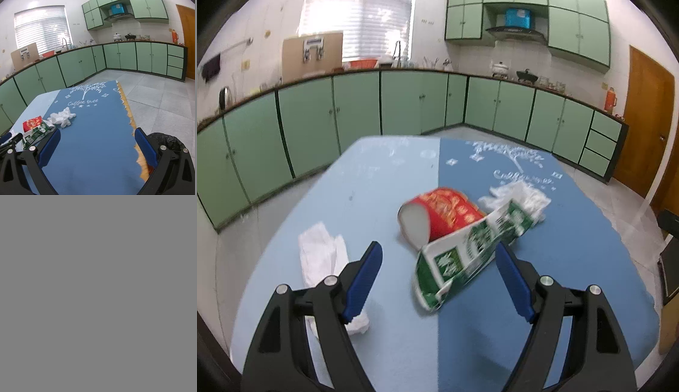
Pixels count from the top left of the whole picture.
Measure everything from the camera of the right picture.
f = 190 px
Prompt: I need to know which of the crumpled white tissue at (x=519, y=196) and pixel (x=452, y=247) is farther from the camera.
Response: Probably the crumpled white tissue at (x=519, y=196).

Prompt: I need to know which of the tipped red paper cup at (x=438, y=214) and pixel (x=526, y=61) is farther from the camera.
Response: Probably pixel (x=526, y=61).

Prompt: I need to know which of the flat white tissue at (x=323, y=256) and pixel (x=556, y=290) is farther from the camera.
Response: Probably the flat white tissue at (x=323, y=256).

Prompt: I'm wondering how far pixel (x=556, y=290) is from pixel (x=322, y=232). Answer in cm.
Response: Looks like 20.6cm.

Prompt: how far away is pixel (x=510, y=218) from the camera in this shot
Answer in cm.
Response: Looks like 17.9cm.

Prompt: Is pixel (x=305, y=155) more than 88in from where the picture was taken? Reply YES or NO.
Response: NO.

